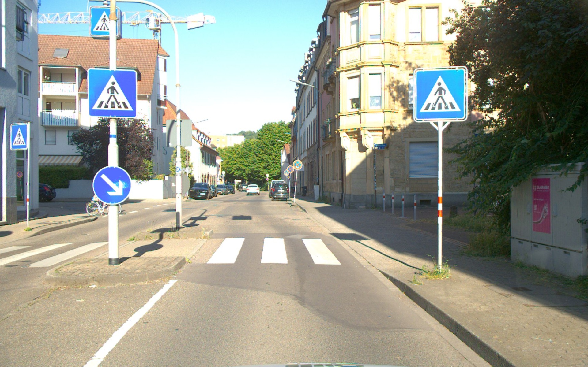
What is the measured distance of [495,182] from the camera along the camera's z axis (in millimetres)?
8648

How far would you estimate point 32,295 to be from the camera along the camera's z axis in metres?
6.96

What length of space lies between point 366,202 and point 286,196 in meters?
18.1

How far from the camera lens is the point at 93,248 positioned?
12.1 meters

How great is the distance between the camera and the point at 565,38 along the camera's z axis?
7.31 meters

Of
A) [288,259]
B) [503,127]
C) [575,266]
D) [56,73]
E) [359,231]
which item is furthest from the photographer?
[56,73]

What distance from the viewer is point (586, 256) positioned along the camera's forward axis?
6.97 m

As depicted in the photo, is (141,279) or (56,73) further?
(56,73)

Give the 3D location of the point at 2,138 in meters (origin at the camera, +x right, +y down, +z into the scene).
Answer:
(-10.35, -1.40, 17.27)

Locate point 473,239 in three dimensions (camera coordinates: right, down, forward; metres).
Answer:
(3.69, 1.20, 10.42)

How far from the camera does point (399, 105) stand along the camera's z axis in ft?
84.4

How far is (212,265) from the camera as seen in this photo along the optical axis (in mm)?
8984

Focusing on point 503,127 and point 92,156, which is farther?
point 92,156

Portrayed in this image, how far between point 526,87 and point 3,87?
16.5m

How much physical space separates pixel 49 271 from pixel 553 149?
913 cm

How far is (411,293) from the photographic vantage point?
7.22 meters

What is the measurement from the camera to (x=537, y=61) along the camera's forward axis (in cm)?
775

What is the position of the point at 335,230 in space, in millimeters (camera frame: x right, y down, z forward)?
(1169, 1524, 15901)

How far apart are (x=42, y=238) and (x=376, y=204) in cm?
1589

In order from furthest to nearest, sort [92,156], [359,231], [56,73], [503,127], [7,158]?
[56,73], [92,156], [7,158], [359,231], [503,127]

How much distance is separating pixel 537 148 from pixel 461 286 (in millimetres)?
2818

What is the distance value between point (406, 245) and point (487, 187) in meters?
3.14

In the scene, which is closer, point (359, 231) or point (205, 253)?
point (205, 253)
